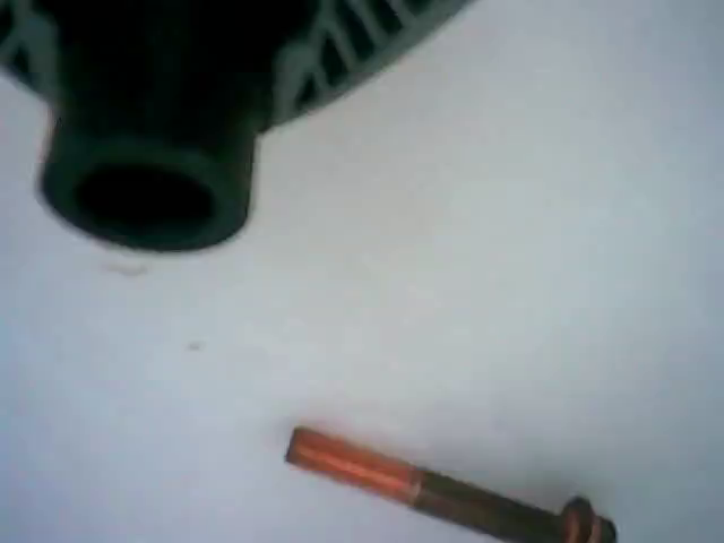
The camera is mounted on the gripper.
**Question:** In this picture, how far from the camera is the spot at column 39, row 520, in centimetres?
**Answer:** 18.1cm.

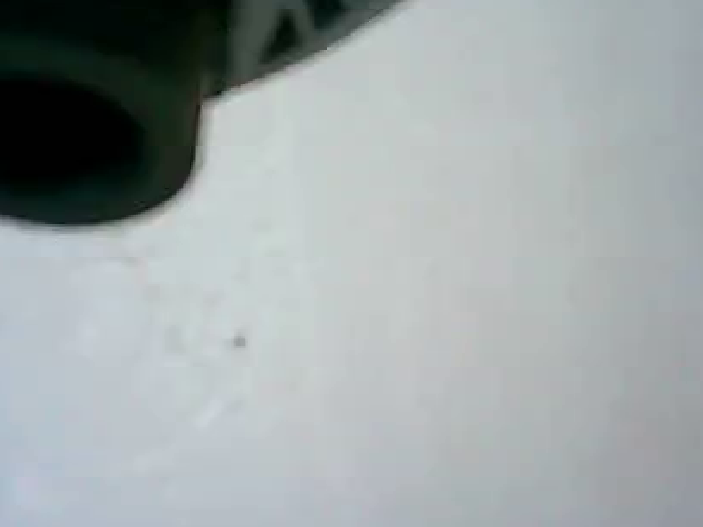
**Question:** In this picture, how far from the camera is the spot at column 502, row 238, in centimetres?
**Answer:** 26.8cm.

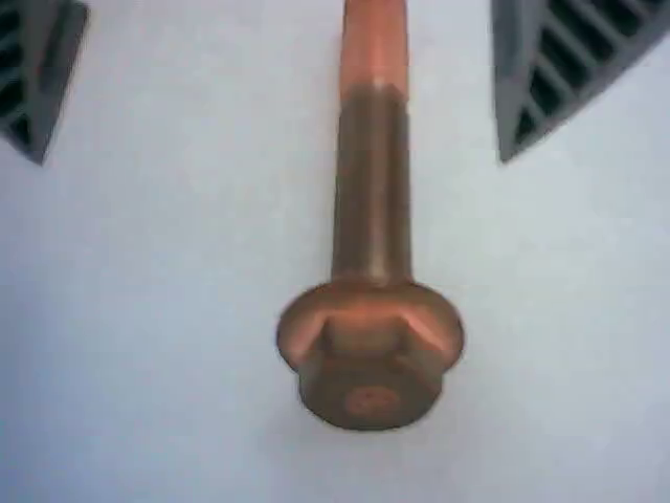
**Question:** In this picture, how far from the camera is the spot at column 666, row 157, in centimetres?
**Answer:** 11.9cm.

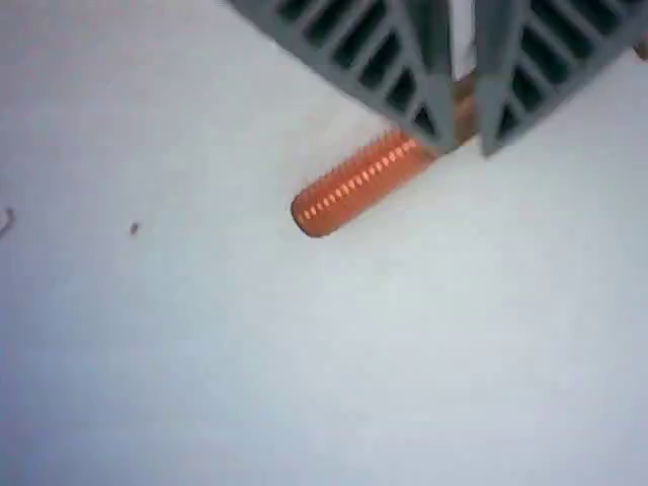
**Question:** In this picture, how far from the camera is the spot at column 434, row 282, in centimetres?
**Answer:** 18.6cm.

